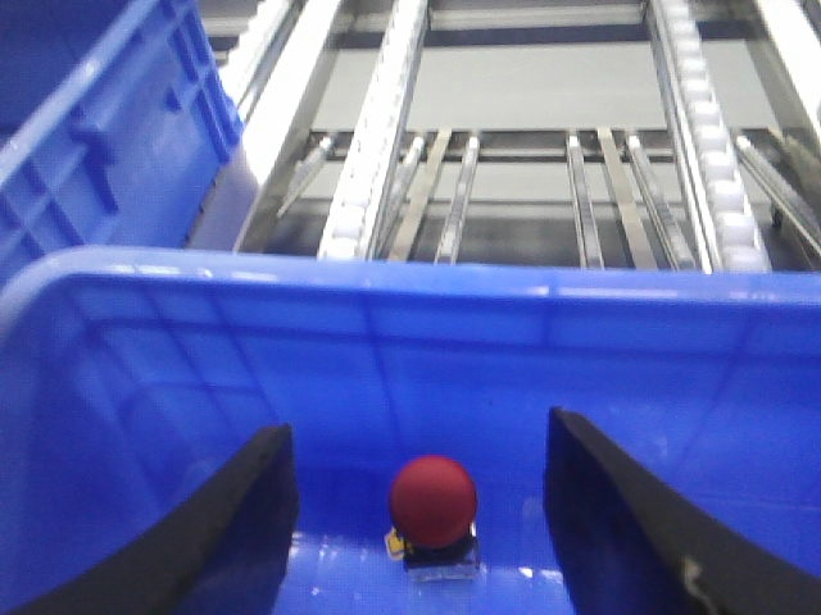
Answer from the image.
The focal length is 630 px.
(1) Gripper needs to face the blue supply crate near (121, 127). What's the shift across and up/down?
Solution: 17.9 cm left and 2.9 cm up to line up with the blue supply crate near (121, 127).
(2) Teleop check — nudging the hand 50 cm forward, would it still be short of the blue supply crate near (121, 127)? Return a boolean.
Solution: false
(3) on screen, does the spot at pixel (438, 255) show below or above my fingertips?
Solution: The spot at pixel (438, 255) appears above the fingertips in the photo.
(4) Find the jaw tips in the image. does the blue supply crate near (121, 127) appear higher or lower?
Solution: The blue supply crate near (121, 127) is higher in the image.
